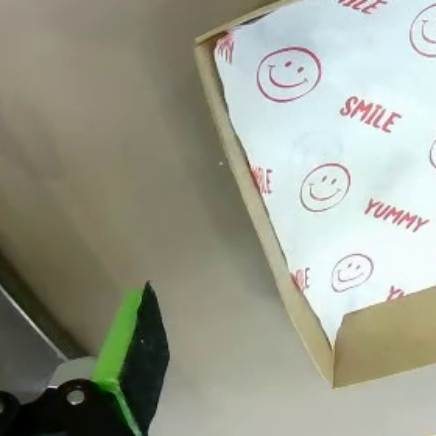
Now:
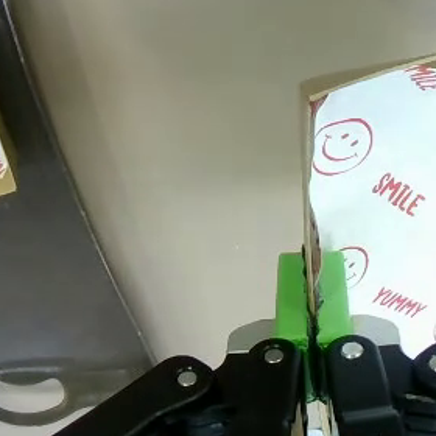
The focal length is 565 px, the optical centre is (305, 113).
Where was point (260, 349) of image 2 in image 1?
on the gripper
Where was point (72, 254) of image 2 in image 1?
out of view
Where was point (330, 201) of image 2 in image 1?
moved
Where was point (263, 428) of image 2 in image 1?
on the gripper
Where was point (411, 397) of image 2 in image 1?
on the gripper
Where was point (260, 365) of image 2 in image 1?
on the gripper
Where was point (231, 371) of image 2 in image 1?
on the gripper
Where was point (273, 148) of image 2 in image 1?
out of view
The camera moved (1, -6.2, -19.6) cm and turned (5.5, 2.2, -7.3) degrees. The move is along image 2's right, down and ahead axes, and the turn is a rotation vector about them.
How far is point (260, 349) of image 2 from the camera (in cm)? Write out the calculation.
Match in image 1: it moves with the camera, so can't triangulate
Estimated depth ≈ 10.1 cm
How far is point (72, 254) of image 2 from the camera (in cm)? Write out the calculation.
Match in image 1: out of view, so can't triangulate
Estimated depth ≈ 35.5 cm
